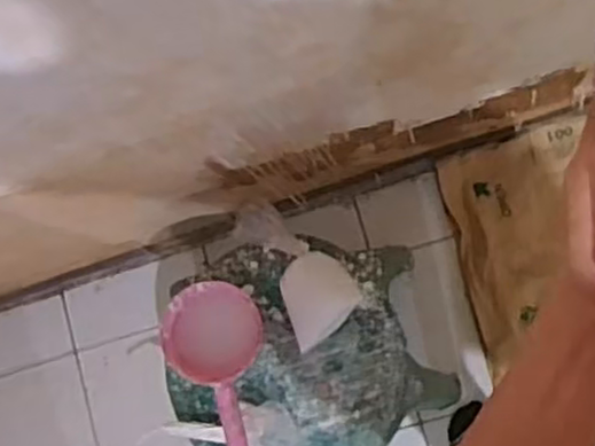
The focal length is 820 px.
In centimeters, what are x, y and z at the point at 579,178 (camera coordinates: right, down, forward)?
(13.7, -2.1, 40.1)

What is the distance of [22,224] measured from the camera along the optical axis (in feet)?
4.014

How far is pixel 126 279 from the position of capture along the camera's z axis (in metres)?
1.540

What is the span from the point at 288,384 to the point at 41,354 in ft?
1.955

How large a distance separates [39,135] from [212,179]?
0.366m

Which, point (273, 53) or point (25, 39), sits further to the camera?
point (273, 53)

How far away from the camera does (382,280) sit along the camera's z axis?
1226 millimetres

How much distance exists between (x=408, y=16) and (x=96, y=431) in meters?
1.046

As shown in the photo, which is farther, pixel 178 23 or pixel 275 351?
pixel 275 351

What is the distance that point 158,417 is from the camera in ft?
5.079

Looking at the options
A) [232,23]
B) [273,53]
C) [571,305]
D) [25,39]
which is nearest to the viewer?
[571,305]

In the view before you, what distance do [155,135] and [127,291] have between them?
0.625 metres

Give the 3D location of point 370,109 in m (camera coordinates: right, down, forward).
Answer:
(0.099, -0.153, 1.127)

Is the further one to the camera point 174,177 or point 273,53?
point 174,177

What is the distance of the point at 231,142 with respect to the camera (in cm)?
109.6

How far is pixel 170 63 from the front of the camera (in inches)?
31.43

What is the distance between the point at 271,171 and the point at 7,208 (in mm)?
381

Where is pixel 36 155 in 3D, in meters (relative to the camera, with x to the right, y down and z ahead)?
(-0.293, -0.075, 0.924)

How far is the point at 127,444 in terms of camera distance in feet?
5.034

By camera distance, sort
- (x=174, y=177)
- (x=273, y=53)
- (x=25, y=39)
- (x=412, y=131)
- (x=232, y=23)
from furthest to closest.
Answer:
(x=412, y=131) → (x=174, y=177) → (x=273, y=53) → (x=232, y=23) → (x=25, y=39)

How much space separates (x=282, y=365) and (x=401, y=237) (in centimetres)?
38.5

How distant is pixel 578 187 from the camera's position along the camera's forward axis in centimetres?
40.0

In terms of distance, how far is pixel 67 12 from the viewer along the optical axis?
2.166ft
